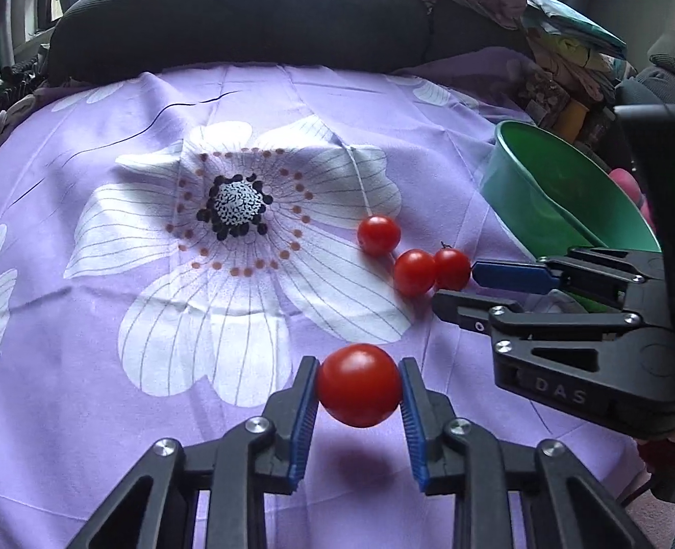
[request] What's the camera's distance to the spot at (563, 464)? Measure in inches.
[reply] 2
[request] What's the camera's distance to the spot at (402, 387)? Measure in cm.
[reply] 10
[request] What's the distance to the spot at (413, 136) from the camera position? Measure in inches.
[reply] 13
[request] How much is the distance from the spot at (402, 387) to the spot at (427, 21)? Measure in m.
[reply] 0.67
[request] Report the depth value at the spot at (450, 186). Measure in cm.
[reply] 23
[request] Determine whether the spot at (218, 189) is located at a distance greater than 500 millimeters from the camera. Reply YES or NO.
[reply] NO.
